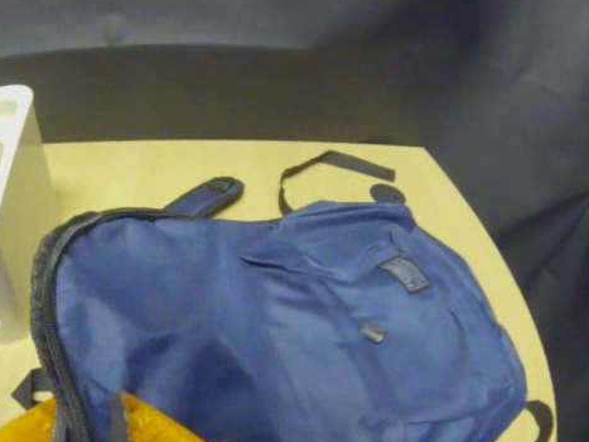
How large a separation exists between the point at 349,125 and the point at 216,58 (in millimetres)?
255

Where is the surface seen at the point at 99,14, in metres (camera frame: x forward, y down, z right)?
(0.491, -0.347, -0.239)

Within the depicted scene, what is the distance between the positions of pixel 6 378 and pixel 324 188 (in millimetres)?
508

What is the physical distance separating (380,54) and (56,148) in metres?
0.577

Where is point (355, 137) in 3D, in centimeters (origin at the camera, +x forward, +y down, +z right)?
(72.7, -16.2, 11.7)

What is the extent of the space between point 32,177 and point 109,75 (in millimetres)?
287

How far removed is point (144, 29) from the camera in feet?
1.711

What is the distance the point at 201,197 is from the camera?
548 mm

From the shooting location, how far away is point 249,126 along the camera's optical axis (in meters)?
0.683

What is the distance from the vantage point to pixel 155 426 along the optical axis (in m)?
0.110

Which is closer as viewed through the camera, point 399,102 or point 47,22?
point 47,22

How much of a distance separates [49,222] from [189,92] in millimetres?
321

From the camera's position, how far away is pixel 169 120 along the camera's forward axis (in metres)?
0.650

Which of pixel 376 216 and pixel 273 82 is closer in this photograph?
pixel 376 216

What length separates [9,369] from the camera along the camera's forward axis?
0.315 m

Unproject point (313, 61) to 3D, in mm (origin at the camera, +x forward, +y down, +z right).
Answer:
(601, -266, 51)

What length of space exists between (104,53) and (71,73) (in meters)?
0.069

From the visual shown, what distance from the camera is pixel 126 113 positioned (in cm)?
62.3

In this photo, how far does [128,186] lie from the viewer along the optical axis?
57.0 centimetres

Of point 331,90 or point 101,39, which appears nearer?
point 101,39

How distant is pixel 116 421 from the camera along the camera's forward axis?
109mm
